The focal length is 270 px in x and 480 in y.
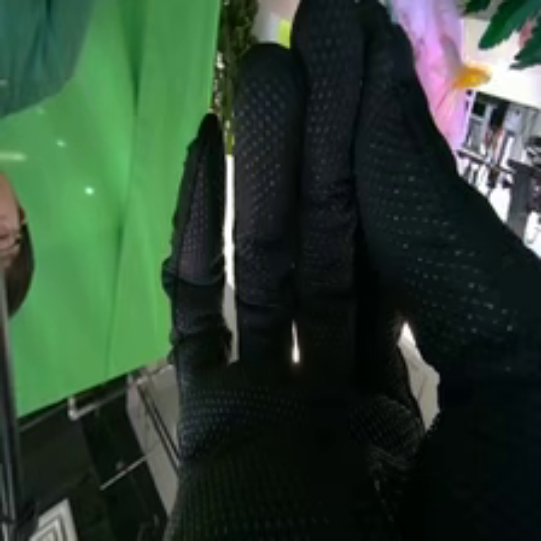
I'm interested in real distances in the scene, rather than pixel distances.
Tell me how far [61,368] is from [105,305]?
0.206m

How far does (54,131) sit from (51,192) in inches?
4.70

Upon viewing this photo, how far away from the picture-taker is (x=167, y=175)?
1138 millimetres

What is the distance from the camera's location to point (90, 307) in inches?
43.38

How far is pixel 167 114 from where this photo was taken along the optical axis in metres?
1.077

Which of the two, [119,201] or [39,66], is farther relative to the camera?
[119,201]

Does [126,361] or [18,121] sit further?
[126,361]

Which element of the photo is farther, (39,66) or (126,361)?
(126,361)

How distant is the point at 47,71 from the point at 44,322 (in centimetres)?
52.8

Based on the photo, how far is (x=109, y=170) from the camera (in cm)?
102.0

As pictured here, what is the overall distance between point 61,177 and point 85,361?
0.445m

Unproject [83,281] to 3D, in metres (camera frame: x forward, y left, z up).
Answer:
(1.063, 0.746, -0.029)

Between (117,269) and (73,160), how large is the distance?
28.4cm

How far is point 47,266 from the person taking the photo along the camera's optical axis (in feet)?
3.223

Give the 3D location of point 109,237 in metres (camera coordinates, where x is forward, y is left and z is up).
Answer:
(1.080, 0.650, 0.068)

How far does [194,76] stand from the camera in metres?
1.095

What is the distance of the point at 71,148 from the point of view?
0.942 metres

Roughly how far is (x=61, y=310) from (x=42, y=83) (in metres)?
0.486

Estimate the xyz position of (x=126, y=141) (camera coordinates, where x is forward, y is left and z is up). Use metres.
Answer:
(1.025, 0.553, 0.270)

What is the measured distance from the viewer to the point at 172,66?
1.045 m

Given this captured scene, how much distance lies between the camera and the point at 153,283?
124.5 cm
